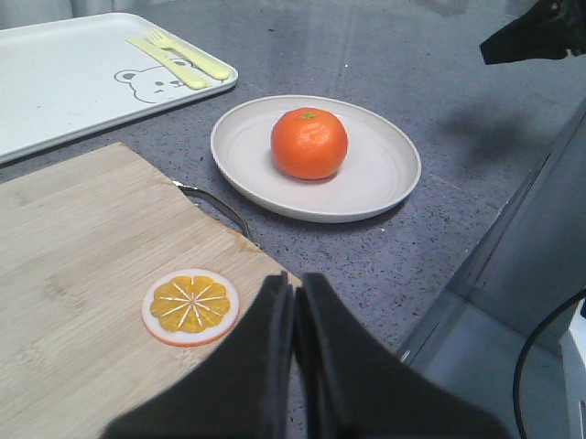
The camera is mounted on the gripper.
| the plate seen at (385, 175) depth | 43.8 centimetres |
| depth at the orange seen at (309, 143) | 38.8 centimetres |
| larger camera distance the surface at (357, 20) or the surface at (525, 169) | The surface at (357, 20) |
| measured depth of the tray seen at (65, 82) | 50.6 centimetres |
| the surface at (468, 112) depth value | 57.5 centimetres |
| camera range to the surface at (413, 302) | 32.3 centimetres |
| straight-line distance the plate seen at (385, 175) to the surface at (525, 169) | 16.5 centimetres |
